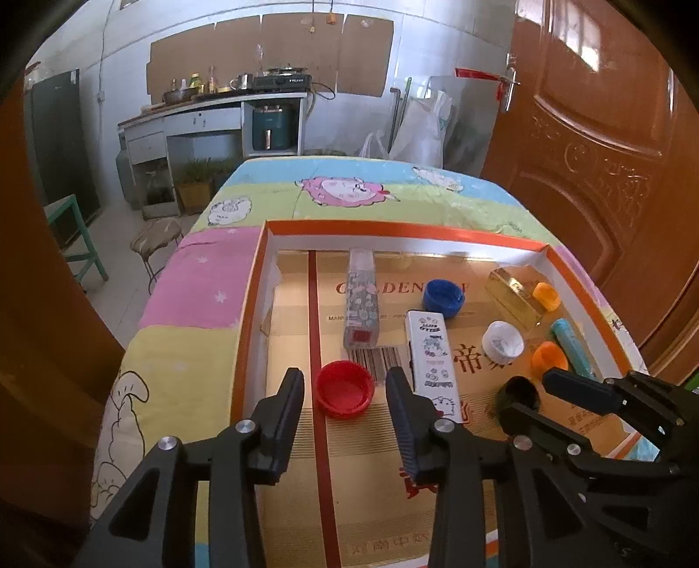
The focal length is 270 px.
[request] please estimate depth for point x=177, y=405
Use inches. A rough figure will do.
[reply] 5 in
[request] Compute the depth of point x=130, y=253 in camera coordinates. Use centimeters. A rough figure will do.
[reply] 120 cm
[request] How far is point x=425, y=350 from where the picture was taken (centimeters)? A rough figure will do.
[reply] 15 cm
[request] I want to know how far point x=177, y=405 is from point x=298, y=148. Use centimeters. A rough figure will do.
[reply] 156 cm
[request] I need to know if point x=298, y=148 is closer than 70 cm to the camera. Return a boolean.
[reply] False
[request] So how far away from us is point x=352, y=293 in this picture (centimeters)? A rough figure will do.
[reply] 16 cm
